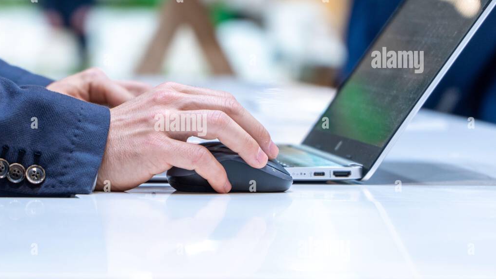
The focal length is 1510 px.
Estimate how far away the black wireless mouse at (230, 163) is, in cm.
123.2
